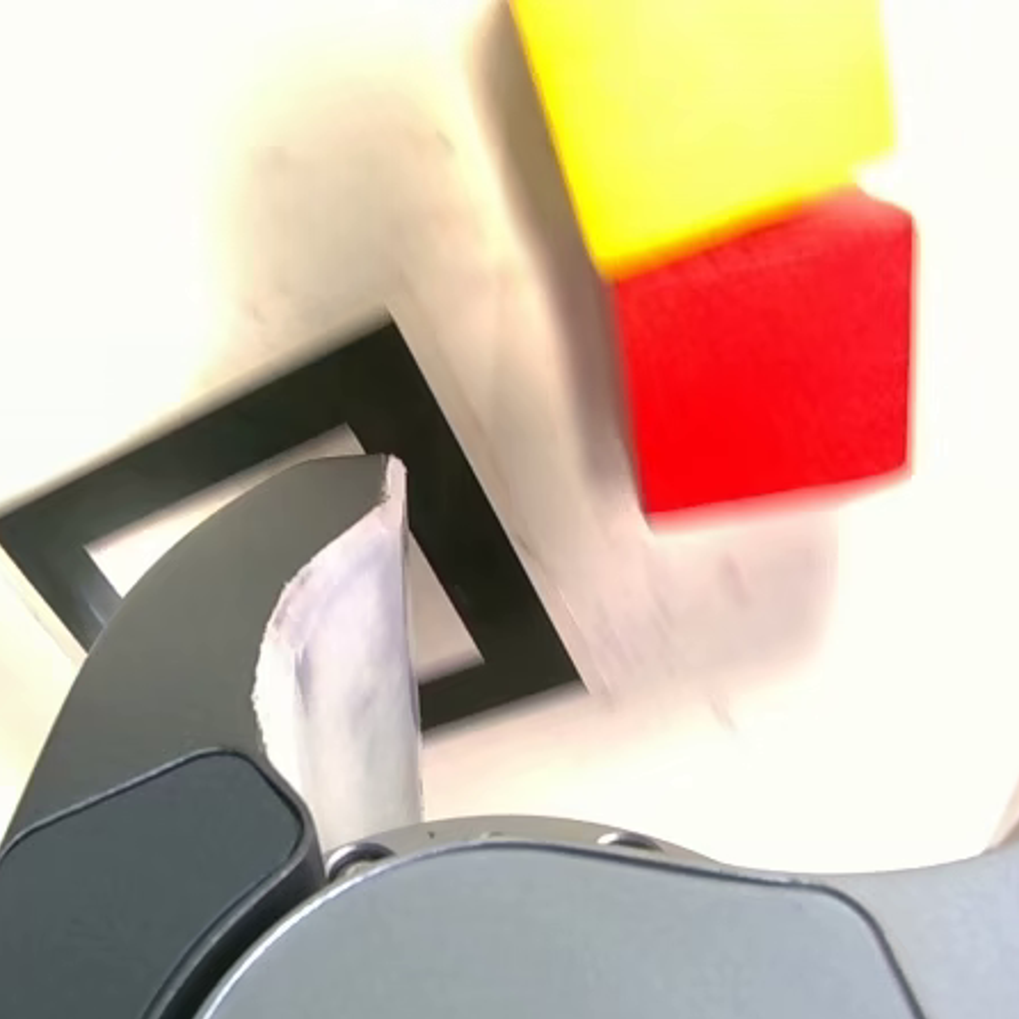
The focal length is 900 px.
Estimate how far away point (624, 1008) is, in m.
0.051
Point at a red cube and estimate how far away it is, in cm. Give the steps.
Position in the image: (768, 343)
Edge pixels: (624, 374), (910, 326)
Size in the image = sqrt((910 - 624)^2 + (374 - 326)^2) = 290 px
True size: about 3.9 cm
Depth = focal length * true size / size in the image = 900 * 3.9 / 290 = 12.1 cm
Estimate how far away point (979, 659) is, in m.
0.192
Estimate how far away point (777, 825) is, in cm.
22.2
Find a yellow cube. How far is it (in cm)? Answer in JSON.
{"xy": [702, 115], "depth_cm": 11.1}
